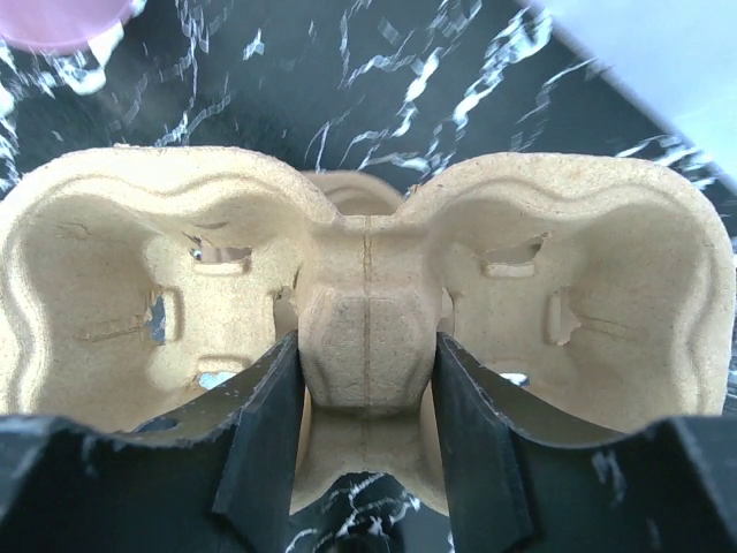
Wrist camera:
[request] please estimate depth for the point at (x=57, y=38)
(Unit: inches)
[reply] Approximately 9.8 in.
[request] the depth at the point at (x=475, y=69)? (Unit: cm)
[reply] Roughly 28.8 cm from the viewpoint.
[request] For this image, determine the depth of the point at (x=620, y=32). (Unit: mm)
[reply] It's 268 mm away.
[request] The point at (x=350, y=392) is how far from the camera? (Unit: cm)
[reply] Close to 12.0 cm.
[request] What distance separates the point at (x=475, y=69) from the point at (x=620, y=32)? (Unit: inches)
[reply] Estimated: 3.4 in.
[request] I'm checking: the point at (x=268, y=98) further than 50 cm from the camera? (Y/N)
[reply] N.
